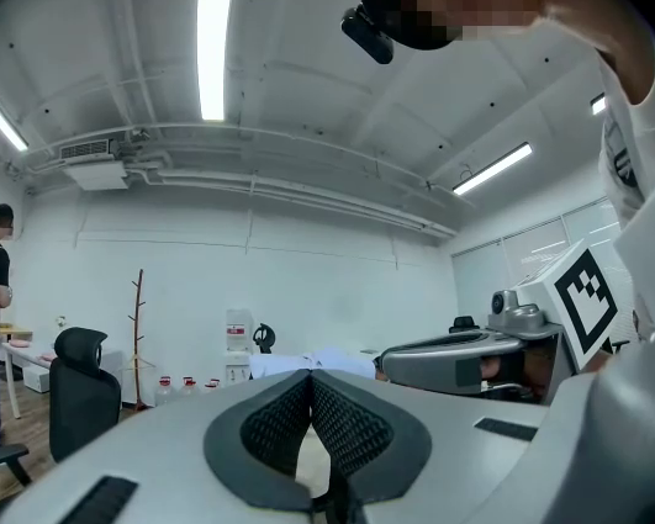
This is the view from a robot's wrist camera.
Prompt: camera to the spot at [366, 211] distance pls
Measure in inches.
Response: About 99.9 in.

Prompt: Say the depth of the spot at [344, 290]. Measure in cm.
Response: The spot at [344, 290] sits about 251.8 cm away.

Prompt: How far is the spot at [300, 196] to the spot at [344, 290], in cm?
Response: About 134.1 cm, straight-line.

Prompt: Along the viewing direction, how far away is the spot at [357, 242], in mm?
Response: It's roughly 2848 mm from the lens.

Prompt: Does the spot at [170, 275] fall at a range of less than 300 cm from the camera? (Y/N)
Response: Y

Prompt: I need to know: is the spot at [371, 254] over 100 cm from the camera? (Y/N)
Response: Y

